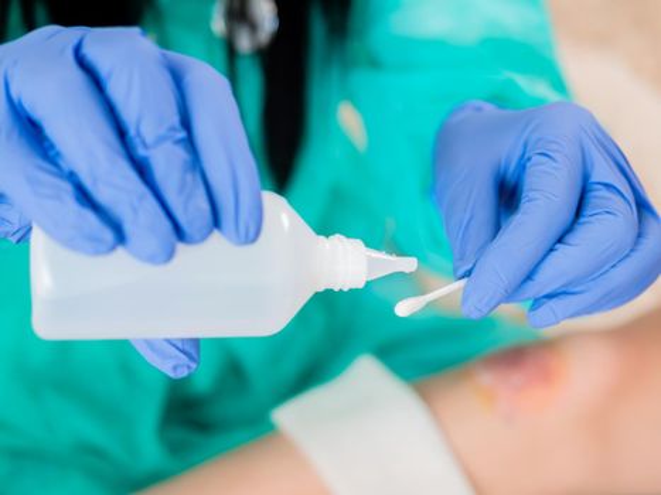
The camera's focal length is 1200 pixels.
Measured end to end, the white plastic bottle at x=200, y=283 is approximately 5in.
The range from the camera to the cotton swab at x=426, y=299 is 18in.
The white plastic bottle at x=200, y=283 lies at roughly 17in from the camera.
